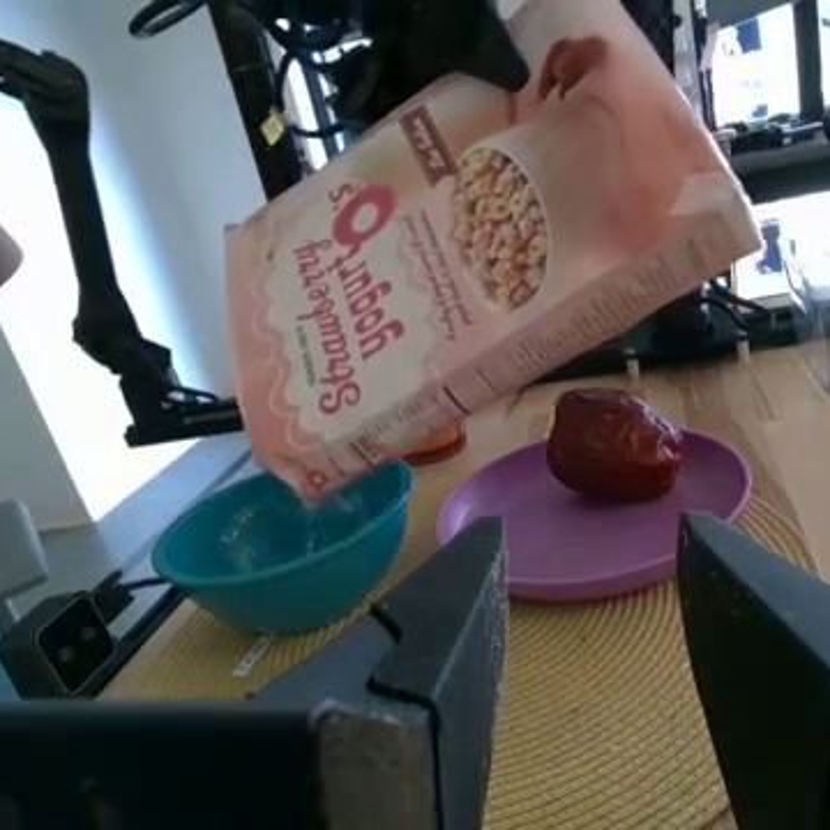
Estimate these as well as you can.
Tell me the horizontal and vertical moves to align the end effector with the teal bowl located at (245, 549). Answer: 190 mm left; 191 mm down
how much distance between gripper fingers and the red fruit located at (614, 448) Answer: Approximately 354 mm
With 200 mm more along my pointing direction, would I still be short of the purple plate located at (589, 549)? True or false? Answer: True
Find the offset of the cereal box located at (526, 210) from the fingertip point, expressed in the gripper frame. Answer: 10 mm left; 22 mm up; 284 mm forward
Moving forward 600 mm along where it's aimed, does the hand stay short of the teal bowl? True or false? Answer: False
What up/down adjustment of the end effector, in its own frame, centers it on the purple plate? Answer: 174 mm down
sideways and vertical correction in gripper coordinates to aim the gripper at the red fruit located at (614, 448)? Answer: 43 mm right; 122 mm down
